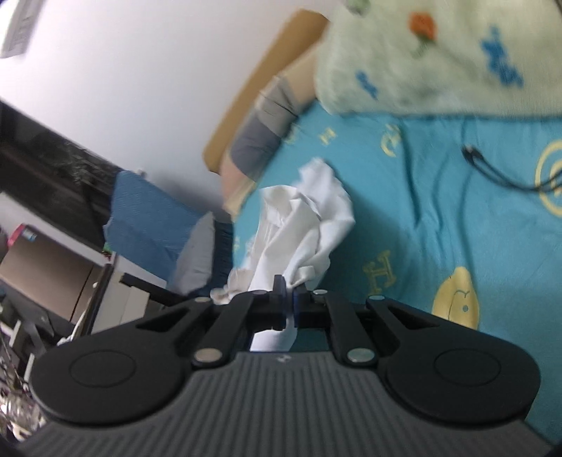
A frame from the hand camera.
What distance is point <226, 40> from the camera at (centimetres)? Its depth is about 91.9 cm.
Please estimate how far point <401, 278> lies from point <418, 242>. (in centimetres) Straight line: 4.3 cm.
Let me know how far beyond point <502, 215> point <459, 82> sits along the viewing direction. (in centimetres) It's 2.9 cm deeper.
Point <502, 215> and point <459, 82>: distance (centimetres)? Best guess: 15.8 cm.
How far is point <401, 278> from me, looking through this camera (centimetres)? Roughly 25.6 cm.
